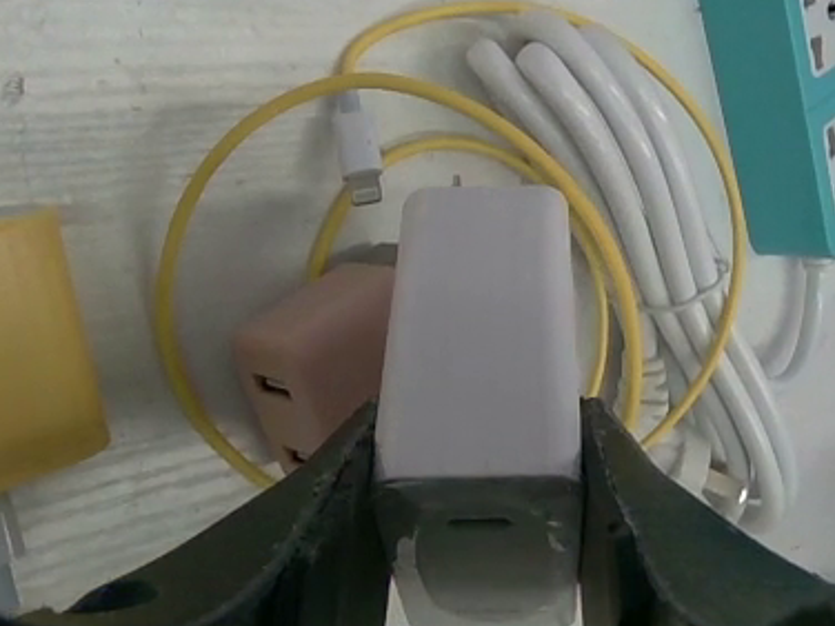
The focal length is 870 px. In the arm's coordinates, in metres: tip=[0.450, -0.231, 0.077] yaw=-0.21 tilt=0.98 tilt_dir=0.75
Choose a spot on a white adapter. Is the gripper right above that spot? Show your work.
White adapter: pixel (476, 420)
Spot straight below the gripper: (391, 373)
Gap right in the picture ≈ -0.022 m, after correcting for the viewing angle (in raw pixels, the point is right of the landing spot)
Gap up in the picture ≈ 0.007 m, after correcting for the viewing angle (in raw pixels, the point is below the landing spot)
Picture right, in the arm's axes = (cos(yaw), sin(yaw)) = (cos(-0.21), sin(-0.21)) = (0.978, -0.208)
Picture up, in the arm's axes = (-sin(yaw), cos(yaw)) = (0.208, 0.978)
Move = gap right * picture right + gap up * picture up = -0.022 * (0.978, -0.208) + 0.007 * (0.208, 0.978) = (-0.020, 0.011) m
New position = tip + move = (0.450, -0.231) + (-0.020, 0.011) = (0.430, -0.220) m
Distance to move = sqrt((-0.020)^2 + 0.011^2) = 0.023 m
Lined up (within 0.02 m)? 0.023 >= 0.02, so no
